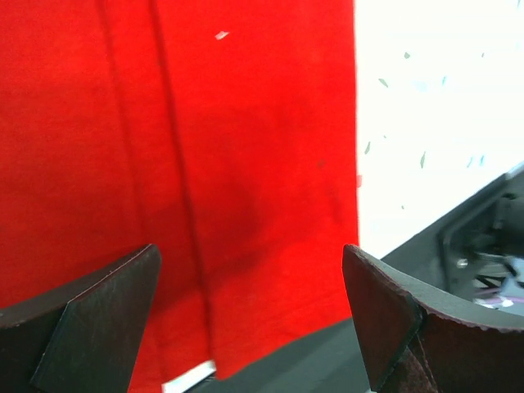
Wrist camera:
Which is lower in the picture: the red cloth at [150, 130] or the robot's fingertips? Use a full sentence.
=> In the picture, the robot's fingertips appear lower than the red cloth at [150, 130].
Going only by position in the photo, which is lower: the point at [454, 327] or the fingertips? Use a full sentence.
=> The point at [454, 327] is lower in the photo.
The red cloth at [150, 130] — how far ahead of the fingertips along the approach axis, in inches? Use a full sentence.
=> Measured along the approach axis, the fingertips are short of the red cloth at [150, 130] by 1.7 in.
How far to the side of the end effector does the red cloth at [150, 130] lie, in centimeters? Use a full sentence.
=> Lining my fingers up with the red cloth at [150, 130] takes a sideways move of 4.7 cm to the left.
